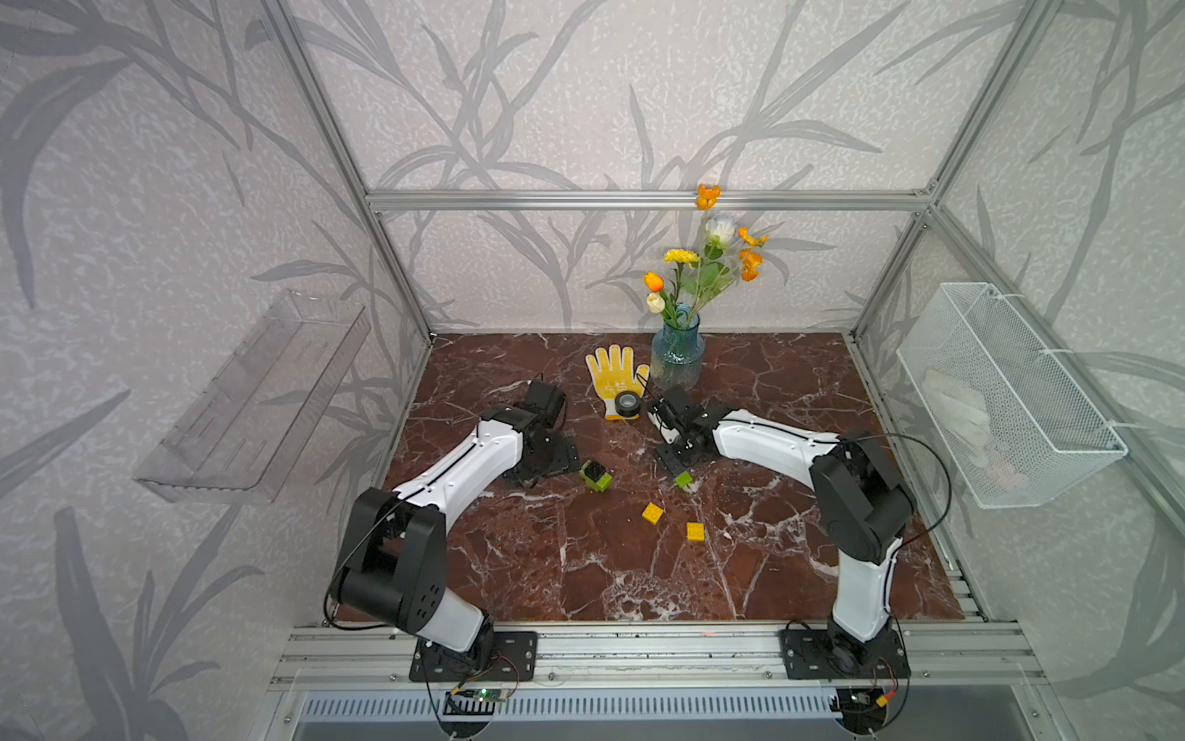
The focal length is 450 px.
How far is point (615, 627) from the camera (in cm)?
79.8
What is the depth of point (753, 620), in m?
0.790
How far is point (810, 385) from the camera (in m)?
1.125
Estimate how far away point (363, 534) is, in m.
0.448
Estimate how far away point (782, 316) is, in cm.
125.6
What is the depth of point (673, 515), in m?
0.913
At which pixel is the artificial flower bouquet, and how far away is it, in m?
(697, 281), 0.968 m
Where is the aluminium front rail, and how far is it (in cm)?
(573, 657), 76.5 cm
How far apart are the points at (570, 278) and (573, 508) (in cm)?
56.1
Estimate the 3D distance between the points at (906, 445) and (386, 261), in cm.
128.7
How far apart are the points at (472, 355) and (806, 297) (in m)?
0.898
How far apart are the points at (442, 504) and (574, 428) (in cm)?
57.7
